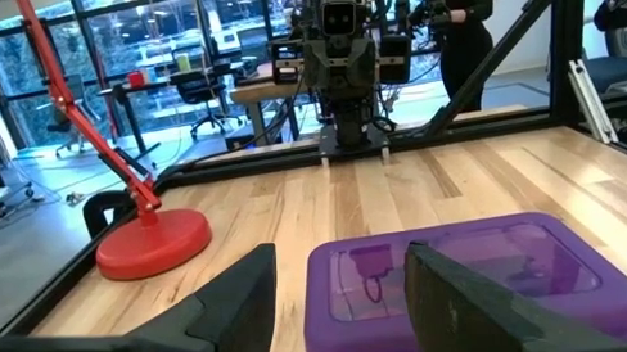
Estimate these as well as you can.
How much further from the camera does pixel [122, 94] appear to be than pixel [34, 255]? Use metres. Roughly is fine.

1.2 m

What distance is pixel [116, 201] from the camera at? Use metres. Roughly is fine.

0.7 m

How far off is pixel [135, 325] from whoever took this picture? Use metres. Roughly is fine.

0.4 m

What is the distance between the camera and pixel [217, 3]? Use metres. Roughly is fine.

3.8 m

I need to know: is pixel [522, 323] nearer the camera than pixel [126, 117] is?

yes

Can you estimate how far pixel [135, 325] is from pixel [34, 255]? Use metres. Roughly is fine.

2.7 m

